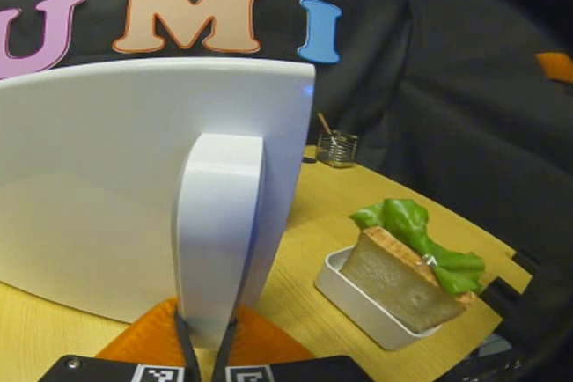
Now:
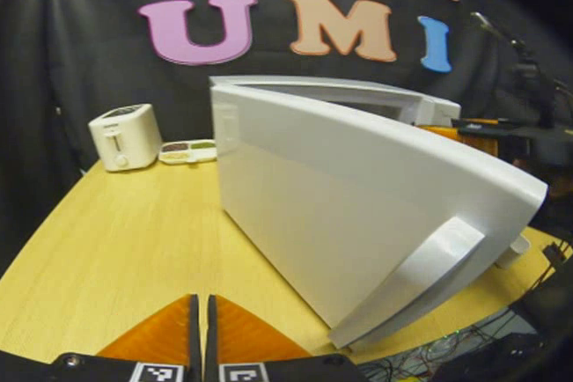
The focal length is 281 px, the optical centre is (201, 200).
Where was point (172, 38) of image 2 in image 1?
out of view
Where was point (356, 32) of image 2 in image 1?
[205, 20]
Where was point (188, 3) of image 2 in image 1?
[16, 11]
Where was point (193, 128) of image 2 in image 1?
hidden
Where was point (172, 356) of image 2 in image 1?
on the gripper
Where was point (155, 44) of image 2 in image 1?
out of view
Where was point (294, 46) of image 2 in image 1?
[117, 43]
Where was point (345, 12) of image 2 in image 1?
out of view
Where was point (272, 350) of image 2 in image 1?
on the gripper
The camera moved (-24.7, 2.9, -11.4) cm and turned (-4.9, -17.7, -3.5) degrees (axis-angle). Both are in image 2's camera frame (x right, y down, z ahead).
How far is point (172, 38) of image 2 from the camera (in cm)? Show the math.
Match in image 1: out of view, so can't triangulate
Depth ≈ 64.8 cm
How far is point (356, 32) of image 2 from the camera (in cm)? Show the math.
Match in image 1: (205, 20)
Lens distortion: too large to triangulate
Depth ≈ 57.8 cm
